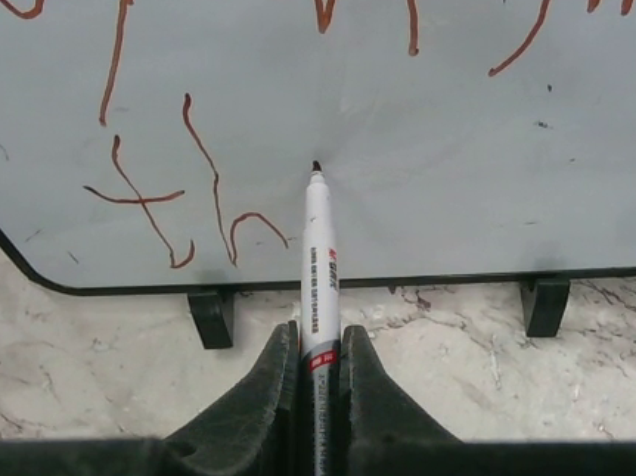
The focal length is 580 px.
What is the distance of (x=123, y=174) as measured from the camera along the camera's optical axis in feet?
0.67

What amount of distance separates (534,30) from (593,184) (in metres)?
0.06

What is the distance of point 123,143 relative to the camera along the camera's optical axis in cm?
19.5

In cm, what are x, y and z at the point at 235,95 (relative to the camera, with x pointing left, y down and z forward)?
(2.4, -4.3, 17.6)

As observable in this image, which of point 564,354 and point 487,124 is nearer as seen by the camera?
point 487,124

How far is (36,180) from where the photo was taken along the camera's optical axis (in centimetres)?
21.1

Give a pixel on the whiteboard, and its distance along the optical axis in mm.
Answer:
(585, 159), 181 mm

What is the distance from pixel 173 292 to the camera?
0.26 meters

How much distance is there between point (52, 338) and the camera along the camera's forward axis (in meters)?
0.28

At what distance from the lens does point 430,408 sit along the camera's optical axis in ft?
0.80

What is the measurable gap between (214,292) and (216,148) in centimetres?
7.7

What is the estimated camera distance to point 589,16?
0.483 ft

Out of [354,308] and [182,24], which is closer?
[182,24]

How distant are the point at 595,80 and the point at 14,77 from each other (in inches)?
6.68

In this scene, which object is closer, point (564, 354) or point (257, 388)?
point (257, 388)

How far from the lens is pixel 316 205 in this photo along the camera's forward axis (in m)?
0.17

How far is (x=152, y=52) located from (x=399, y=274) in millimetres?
124

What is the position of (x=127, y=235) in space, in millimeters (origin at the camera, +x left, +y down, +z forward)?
(74, -1, 230)
